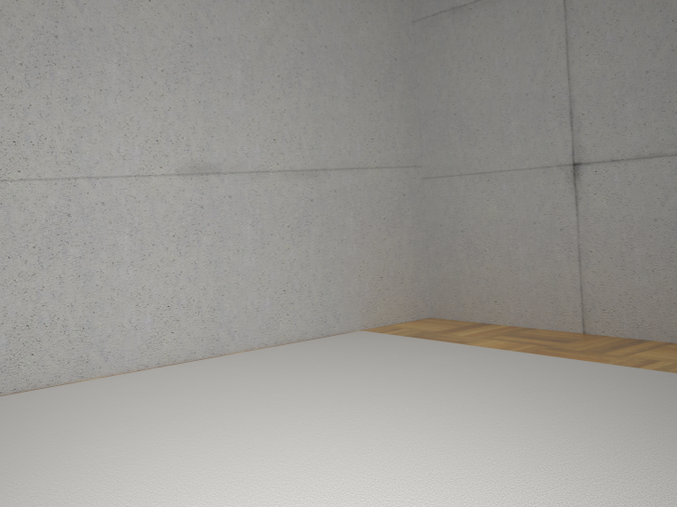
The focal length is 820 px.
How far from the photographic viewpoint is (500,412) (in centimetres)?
358

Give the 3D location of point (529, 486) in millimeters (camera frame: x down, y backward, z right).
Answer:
(739, -2668, 603)

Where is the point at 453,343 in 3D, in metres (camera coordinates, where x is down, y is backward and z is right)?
(0.57, -5.29, 0.73)

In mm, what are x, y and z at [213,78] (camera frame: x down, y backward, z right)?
(-1141, -5295, -813)

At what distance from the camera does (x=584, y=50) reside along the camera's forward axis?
5.18m

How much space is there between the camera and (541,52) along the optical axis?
5.44 metres

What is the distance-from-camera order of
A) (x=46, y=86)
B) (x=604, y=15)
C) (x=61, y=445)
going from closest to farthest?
(x=61, y=445) < (x=46, y=86) < (x=604, y=15)

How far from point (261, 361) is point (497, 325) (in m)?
1.83

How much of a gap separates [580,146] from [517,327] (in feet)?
4.35

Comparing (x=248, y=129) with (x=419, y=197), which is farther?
(x=419, y=197)

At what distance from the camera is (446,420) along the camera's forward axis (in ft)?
11.5

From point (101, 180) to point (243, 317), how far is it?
131 centimetres

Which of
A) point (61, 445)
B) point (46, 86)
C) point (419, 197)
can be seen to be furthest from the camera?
point (419, 197)

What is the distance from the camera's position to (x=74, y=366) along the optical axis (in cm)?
475

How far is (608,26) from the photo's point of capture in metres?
5.03

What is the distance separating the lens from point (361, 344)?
5.46 meters

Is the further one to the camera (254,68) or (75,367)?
(254,68)

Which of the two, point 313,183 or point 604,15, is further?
point 313,183

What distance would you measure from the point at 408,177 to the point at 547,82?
135 centimetres

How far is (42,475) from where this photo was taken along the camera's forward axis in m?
3.04

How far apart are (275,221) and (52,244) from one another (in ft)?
5.05

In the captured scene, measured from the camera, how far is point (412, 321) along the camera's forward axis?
6.36 m

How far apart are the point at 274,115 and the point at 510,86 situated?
1634 mm
